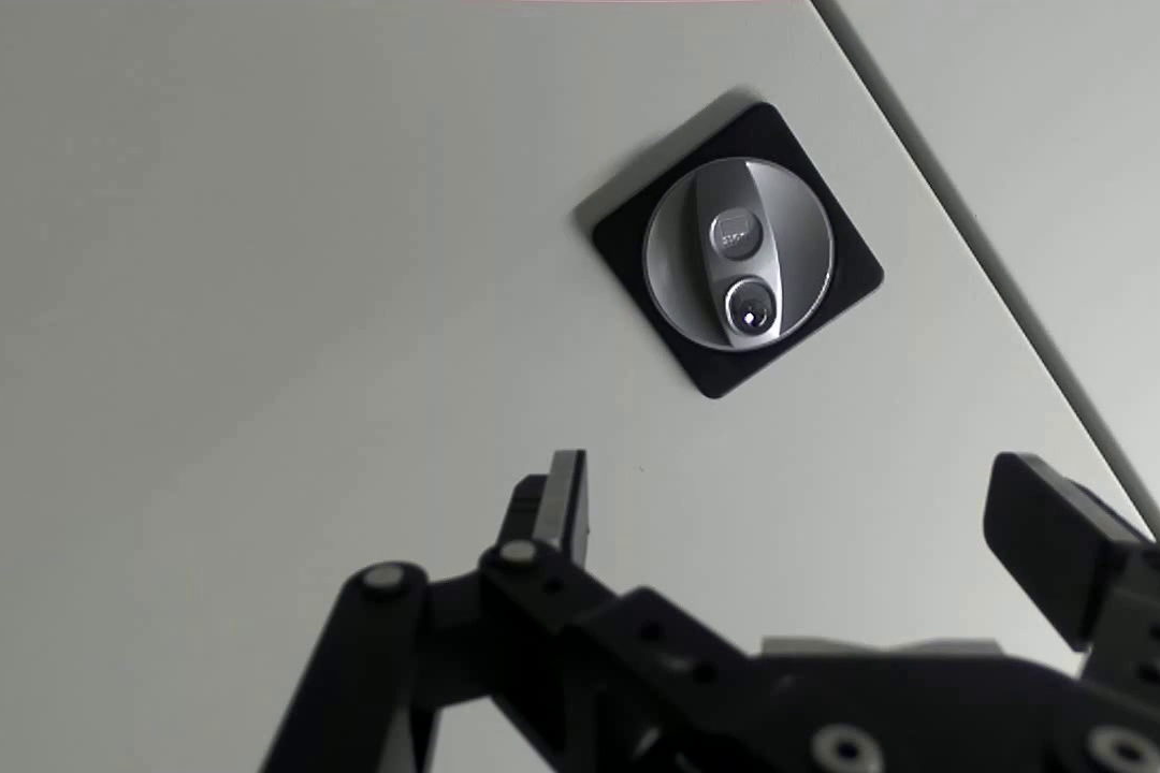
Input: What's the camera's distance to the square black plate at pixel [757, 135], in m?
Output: around 0.281 m
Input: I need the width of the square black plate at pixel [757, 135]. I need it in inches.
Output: around 3.4 in
